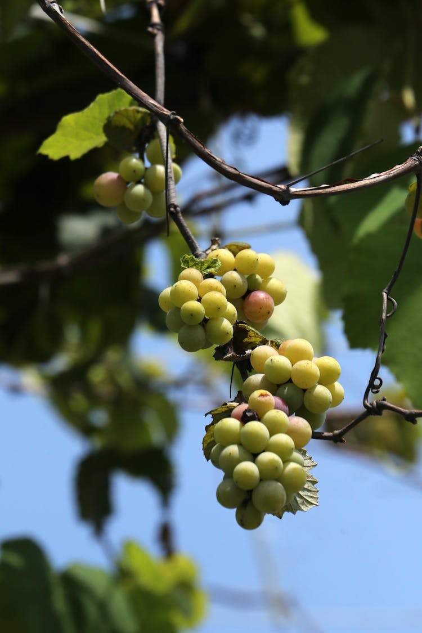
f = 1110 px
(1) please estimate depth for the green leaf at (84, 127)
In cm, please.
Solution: 75.2 centimeters
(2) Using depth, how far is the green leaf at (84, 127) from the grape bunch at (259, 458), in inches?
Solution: 11.9 inches
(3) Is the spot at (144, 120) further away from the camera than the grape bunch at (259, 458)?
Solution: yes
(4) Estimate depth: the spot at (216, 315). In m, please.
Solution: 0.594 meters
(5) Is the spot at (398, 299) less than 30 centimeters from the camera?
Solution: no
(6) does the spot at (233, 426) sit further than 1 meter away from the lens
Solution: no
